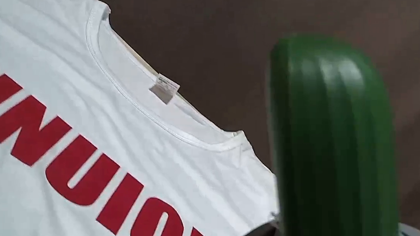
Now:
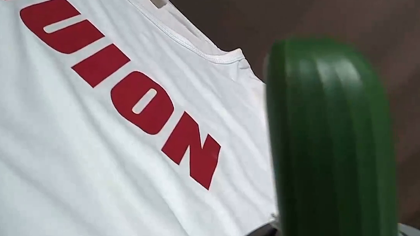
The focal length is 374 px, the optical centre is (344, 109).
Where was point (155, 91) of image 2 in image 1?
[167, 214]
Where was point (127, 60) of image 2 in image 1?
[141, 188]
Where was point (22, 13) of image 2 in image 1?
[48, 173]
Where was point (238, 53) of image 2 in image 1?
[240, 135]
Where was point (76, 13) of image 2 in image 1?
[93, 149]
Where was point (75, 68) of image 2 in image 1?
[98, 219]
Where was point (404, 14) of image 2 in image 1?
[406, 56]
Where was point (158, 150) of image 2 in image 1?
out of view
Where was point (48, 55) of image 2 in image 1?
[74, 214]
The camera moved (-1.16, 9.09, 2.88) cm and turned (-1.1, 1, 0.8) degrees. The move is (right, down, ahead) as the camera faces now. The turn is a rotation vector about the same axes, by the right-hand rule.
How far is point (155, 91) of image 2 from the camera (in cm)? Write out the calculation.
In image 1: (167, 214)
Lens distortion: too large to triangulate
Depth by eye ≈ 24.9 cm
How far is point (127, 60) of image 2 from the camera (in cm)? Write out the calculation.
In image 1: (141, 188)
Lens distortion: too large to triangulate
Depth by eye ≈ 24.4 cm
